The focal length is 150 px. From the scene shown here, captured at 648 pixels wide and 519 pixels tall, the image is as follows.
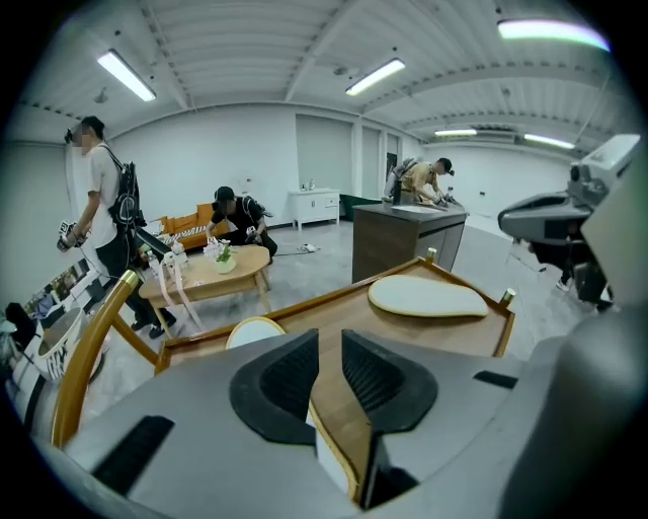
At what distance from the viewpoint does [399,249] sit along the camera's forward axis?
730mm

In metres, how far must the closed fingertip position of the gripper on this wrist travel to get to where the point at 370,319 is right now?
0.18

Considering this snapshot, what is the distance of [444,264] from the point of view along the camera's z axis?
0.98m

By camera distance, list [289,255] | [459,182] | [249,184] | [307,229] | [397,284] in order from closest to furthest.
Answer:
1. [397,284]
2. [289,255]
3. [249,184]
4. [307,229]
5. [459,182]

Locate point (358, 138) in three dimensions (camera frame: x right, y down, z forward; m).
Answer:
(0.804, -2.995, 3.241)

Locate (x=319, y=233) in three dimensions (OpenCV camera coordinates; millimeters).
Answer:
(-141, -449, 2871)

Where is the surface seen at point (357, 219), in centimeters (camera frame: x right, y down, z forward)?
(19.9, -24.3, 95.4)

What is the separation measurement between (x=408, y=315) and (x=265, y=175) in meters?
3.29

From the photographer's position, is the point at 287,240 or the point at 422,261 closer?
the point at 422,261

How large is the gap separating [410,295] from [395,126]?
5.08m

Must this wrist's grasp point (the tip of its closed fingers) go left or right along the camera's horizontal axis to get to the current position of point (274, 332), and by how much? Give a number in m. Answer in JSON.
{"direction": "left", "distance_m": 0.088}

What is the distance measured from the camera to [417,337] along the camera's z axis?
0.741 ft

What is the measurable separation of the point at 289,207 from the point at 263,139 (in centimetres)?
148.0

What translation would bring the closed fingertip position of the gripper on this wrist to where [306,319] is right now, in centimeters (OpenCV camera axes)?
(-4.5, 5.9, 15.3)

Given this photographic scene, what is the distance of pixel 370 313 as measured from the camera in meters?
0.28

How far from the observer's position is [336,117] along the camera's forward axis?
9.199ft

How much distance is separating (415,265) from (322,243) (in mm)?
2047

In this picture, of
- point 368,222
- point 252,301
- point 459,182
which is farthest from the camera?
point 459,182

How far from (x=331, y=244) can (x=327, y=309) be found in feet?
6.96

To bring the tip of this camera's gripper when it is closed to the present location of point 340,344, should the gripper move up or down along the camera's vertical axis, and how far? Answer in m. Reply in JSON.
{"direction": "down", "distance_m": 0.086}

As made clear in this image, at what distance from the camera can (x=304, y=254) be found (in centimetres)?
207.1

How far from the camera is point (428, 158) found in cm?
426.4

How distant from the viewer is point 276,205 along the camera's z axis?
304.6 centimetres

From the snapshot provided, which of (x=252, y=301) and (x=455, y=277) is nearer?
(x=455, y=277)

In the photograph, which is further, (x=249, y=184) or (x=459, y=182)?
(x=459, y=182)

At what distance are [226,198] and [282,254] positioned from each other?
1.07 m

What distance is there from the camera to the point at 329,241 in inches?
98.76
